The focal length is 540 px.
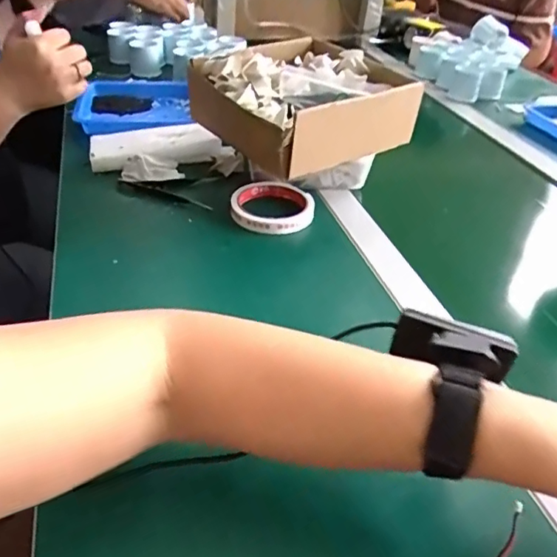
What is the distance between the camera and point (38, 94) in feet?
2.024

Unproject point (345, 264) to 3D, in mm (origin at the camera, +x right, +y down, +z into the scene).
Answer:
(73, -15, 598)

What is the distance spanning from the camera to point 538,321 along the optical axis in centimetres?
104.3

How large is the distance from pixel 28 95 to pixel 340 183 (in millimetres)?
372

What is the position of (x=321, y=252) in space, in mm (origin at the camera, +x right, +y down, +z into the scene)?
(47, -29, 596)

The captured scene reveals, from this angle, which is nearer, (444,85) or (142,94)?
(142,94)

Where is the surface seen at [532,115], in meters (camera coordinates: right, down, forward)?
(0.429, -0.275, 0.919)

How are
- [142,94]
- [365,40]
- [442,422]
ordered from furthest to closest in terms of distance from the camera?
[365,40]
[142,94]
[442,422]

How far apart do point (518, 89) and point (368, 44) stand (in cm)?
34.9

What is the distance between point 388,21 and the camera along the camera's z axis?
1.261m

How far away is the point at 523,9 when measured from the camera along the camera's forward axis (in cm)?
165.6

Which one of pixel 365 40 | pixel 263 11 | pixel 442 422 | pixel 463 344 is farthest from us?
pixel 365 40

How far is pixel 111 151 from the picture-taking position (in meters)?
0.669

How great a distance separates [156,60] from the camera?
0.985 m

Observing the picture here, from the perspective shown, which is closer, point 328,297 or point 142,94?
point 328,297

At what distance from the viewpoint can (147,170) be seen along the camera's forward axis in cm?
64.2

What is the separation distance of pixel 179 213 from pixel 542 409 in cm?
43.1

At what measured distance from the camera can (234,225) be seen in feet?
1.971

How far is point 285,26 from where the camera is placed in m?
1.172

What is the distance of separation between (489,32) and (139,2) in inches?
28.84

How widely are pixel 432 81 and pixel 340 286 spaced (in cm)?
65.9

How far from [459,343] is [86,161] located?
1.730ft

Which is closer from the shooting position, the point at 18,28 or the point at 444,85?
the point at 18,28
